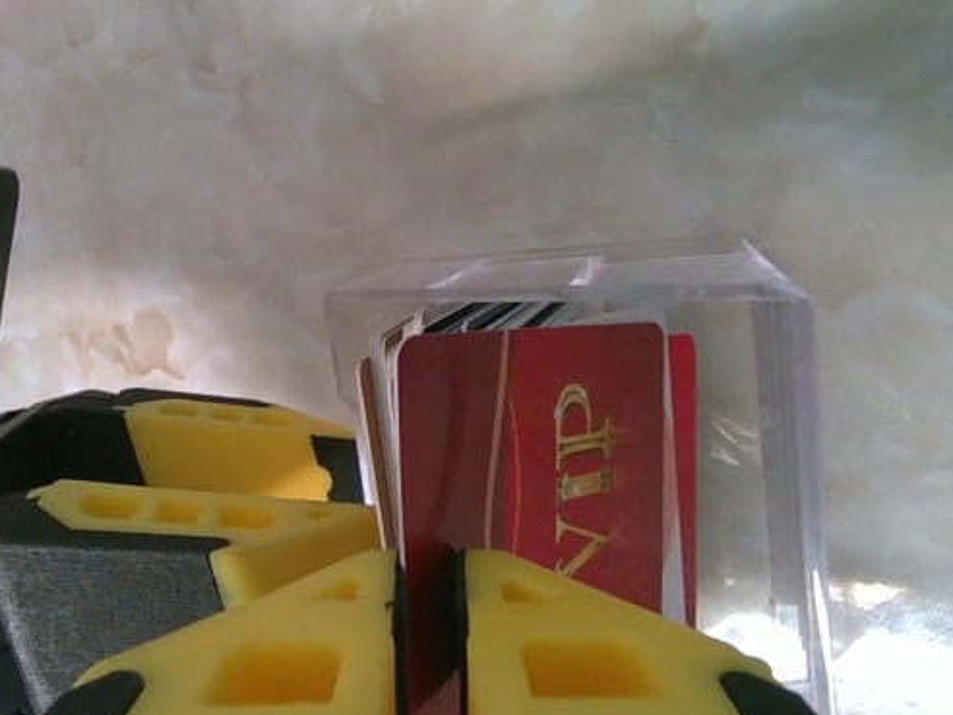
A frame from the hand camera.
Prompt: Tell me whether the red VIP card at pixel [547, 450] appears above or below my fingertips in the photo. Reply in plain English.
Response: In the photo, the red VIP card at pixel [547, 450] is above the fingertips.

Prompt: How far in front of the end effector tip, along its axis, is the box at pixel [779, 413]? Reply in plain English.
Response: 62 mm forward.

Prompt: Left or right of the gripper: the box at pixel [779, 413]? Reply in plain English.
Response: Going by the photo, right.

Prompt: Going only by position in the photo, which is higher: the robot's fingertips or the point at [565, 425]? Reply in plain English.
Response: The point at [565, 425] is higher in the photo.

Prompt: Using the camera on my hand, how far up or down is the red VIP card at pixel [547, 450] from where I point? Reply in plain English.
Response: Offset is 4 mm up.

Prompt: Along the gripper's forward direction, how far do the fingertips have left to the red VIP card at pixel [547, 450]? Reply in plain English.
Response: 23 mm ahead.

